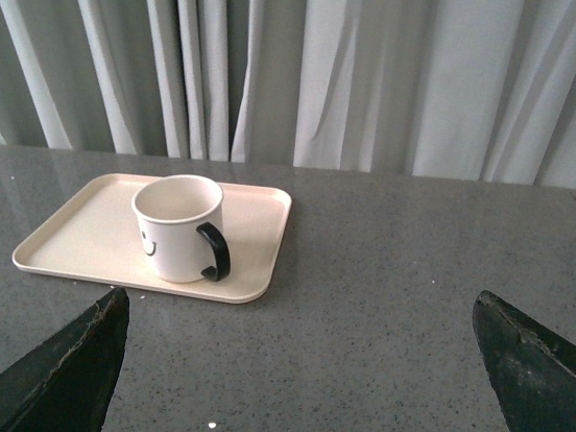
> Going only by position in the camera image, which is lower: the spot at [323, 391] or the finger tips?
In the camera image, the spot at [323, 391] appears lower than the finger tips.
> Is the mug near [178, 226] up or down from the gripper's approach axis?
Move the gripper down.
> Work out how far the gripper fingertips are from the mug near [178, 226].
12.4in away.
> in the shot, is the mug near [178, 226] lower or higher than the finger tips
The mug near [178, 226] is higher in the shot.
